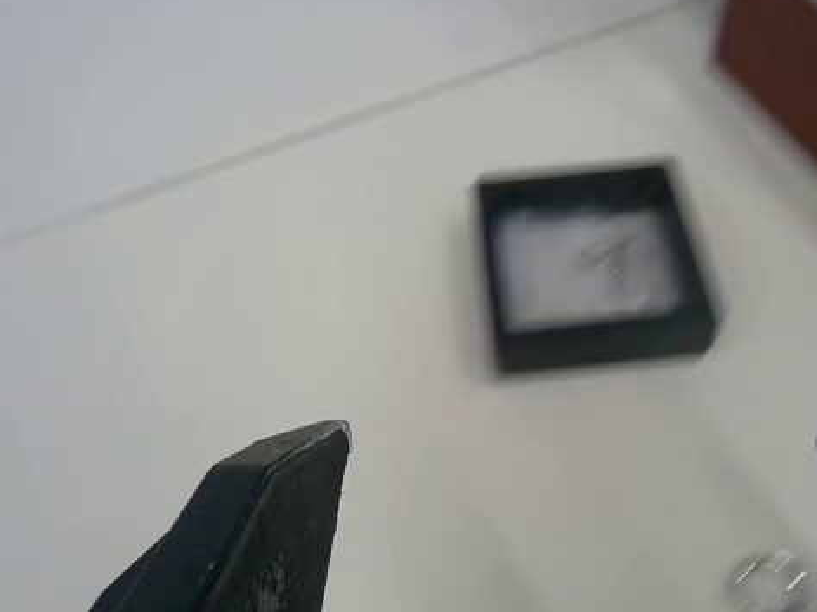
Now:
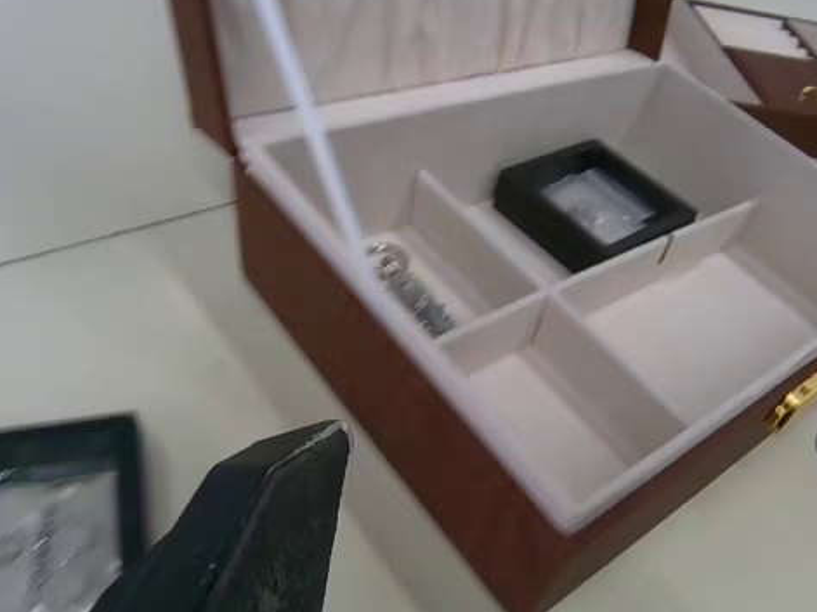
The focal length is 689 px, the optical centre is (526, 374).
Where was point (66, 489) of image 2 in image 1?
[622, 219]
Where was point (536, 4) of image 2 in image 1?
out of view
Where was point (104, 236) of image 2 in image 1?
[590, 38]
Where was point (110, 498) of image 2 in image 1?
[656, 227]
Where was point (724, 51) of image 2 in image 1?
out of view
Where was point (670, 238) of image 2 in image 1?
out of view
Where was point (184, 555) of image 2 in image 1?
on the gripper
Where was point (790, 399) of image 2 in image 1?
out of view
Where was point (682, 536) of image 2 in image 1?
out of view
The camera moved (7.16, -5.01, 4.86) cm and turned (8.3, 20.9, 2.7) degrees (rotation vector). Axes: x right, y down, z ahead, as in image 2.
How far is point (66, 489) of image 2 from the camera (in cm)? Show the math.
In image 1: (622, 219)
Lens distortion: small
With the camera's turn undone = (622, 219) rotated by (-8.3, -20.9, -2.7) degrees = (363, 322)
Parallax in x = 363 - 66 = 297 px
Pixels from centre = 363 - 526 = -163 px
Depth = (focal length · move right - pixels from centre · move ahead) / parallax = (689 · 7.16 - (-163) · 4.86) / 297 = (4933.24 - (-792.18)) / 297 = 5725.42 / 297 = 19.3 cm
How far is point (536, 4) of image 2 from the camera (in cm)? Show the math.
In image 1: out of view, so can't triangulate
Depth by eye ≈ 31.1 cm
